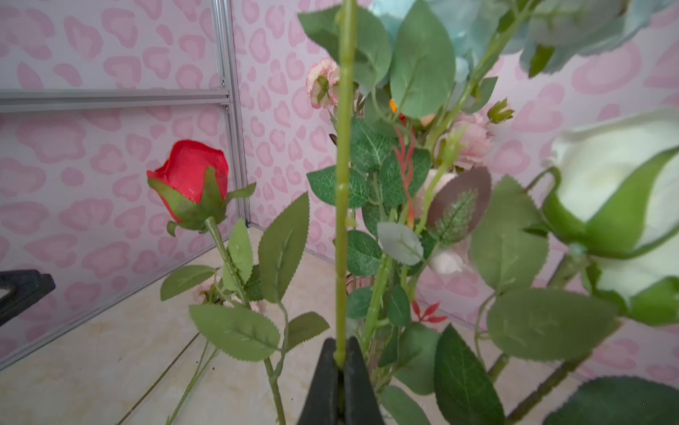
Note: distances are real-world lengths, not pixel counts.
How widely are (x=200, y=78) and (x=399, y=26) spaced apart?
71.3 cm

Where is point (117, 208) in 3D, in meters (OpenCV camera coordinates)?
(-0.520, -0.008, 0.563)

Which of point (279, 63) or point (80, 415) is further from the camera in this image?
point (279, 63)

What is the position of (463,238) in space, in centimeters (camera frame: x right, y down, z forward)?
(6.2, 1.2, 12.0)

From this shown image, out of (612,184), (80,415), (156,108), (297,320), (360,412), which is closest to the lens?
(360,412)

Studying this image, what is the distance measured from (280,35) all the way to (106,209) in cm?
55.7

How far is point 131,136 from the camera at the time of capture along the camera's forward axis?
54.8cm

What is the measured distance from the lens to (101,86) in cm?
48.4

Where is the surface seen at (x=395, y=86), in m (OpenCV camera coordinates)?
(0.027, -0.056, 0.115)

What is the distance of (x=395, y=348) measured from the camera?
0.143m

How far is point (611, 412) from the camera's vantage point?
101mm

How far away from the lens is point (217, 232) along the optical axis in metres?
0.178

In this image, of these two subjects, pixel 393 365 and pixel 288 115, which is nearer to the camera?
pixel 393 365

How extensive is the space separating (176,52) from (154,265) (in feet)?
1.712

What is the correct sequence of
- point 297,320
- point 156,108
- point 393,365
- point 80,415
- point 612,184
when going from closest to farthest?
point 612,184, point 393,365, point 297,320, point 80,415, point 156,108

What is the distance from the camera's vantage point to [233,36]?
653 millimetres

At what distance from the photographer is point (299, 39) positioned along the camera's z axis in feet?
1.876

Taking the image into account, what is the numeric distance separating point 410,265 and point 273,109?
2.144ft

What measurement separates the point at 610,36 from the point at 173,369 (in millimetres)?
621

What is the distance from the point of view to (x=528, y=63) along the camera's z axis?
0.350 ft

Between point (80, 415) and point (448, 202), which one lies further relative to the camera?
point (80, 415)

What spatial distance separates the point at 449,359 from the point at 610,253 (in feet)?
0.260

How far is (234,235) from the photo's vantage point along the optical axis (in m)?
0.173
